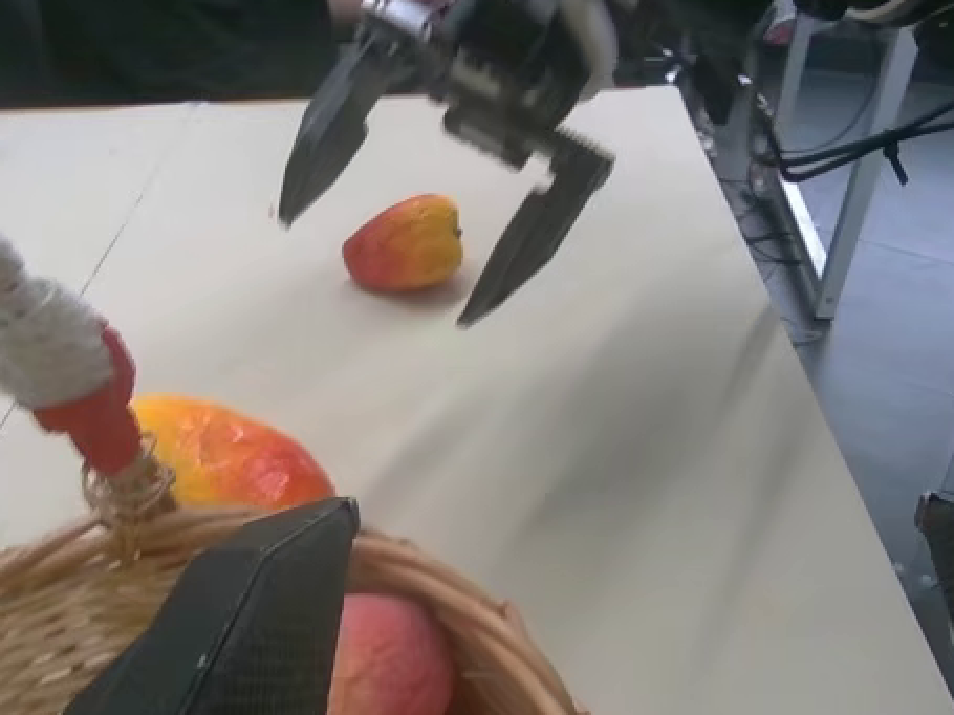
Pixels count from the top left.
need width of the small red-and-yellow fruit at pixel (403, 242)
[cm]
Approximately 4.9 cm.
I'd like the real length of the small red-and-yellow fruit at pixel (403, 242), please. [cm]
Approximately 6.9 cm.
